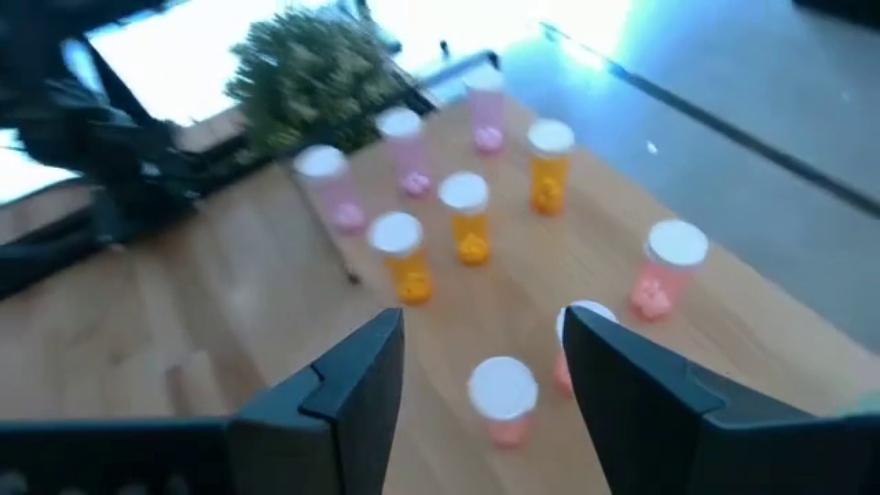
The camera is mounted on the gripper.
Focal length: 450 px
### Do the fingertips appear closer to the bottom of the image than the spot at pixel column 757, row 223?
yes

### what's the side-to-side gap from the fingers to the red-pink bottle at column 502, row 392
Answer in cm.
right by 0.9

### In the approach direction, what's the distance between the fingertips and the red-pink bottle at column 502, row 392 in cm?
3.7

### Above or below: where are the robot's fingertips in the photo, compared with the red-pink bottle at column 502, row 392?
above

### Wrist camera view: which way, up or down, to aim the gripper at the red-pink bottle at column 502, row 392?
down

